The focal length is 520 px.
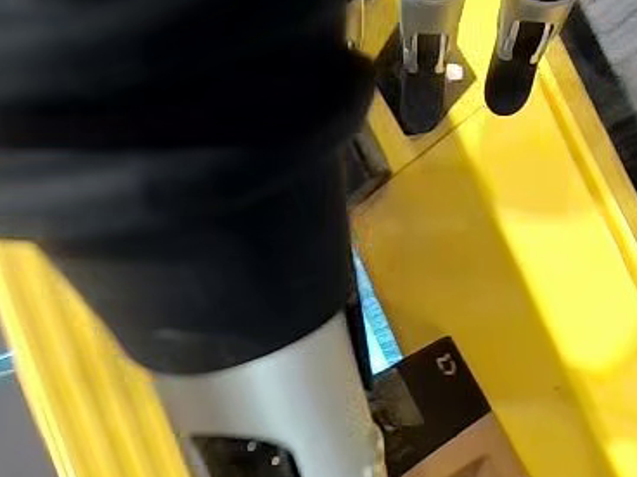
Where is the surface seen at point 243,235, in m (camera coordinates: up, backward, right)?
(0.000, -0.072, -0.010)

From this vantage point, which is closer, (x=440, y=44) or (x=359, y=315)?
(x=359, y=315)

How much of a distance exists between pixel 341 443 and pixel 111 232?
0.192 ft

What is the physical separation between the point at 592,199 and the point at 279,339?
1.664ft

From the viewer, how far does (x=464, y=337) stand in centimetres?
66.9

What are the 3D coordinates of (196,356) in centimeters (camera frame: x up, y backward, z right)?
(-1.8, -8.3, -1.8)

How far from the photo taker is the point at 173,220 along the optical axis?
67 mm

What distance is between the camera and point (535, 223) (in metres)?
0.55

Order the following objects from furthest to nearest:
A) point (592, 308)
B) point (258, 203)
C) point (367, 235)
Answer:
point (367, 235) > point (592, 308) > point (258, 203)

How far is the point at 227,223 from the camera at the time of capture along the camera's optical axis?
0.07 meters

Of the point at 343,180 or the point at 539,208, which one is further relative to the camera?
the point at 539,208

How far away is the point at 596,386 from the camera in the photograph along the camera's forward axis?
0.55m

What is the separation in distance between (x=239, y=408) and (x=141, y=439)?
0.27 m

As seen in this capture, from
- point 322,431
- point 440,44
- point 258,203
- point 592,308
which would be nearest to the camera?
point 258,203

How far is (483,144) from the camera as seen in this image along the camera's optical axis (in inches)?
22.03

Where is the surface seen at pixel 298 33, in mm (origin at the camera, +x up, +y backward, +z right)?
(25, -62, -2)

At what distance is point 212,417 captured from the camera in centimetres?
9.0

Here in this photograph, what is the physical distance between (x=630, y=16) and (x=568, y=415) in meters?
0.48

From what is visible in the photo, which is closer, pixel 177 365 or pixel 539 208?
pixel 177 365

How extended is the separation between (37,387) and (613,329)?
19.82 inches

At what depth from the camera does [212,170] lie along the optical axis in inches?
2.53

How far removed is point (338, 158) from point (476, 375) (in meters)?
0.64

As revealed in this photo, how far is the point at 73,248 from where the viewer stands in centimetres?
6.9
